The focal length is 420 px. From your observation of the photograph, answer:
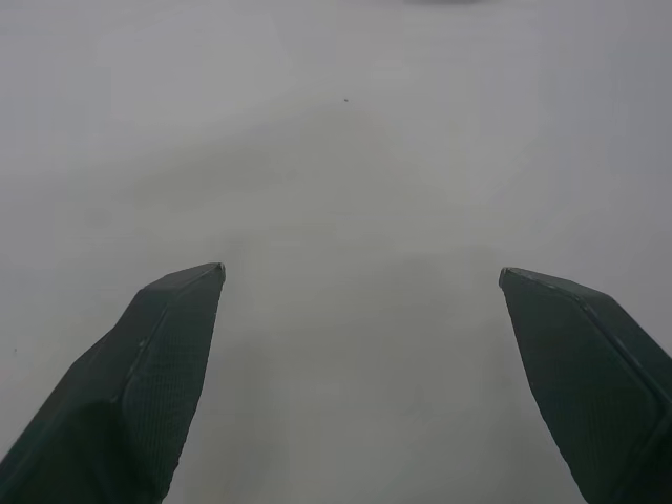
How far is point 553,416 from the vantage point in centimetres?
7.7

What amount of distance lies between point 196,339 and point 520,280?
0.070m

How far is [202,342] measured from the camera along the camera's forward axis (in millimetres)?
85

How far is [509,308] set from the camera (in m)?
0.097

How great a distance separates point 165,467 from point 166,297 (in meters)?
0.028

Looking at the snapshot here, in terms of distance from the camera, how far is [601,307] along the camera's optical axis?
0.070 meters

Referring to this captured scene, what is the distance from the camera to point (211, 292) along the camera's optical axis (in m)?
0.092

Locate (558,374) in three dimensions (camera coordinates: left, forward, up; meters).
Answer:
(-0.041, 0.076, -0.022)

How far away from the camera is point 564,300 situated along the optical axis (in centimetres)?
7.5

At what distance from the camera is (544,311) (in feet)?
0.268

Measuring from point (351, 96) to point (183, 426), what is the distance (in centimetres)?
12.4

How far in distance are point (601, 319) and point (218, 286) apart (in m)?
0.077

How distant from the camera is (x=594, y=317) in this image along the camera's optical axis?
6.8 centimetres

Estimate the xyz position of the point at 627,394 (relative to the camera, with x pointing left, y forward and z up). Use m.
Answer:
(-0.043, 0.060, -0.021)

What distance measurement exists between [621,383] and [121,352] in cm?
7.5

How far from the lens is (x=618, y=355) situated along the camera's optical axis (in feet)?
0.203

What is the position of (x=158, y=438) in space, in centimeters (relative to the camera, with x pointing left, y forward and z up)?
(2.8, 6.5, -2.9)

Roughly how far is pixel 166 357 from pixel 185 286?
14 mm
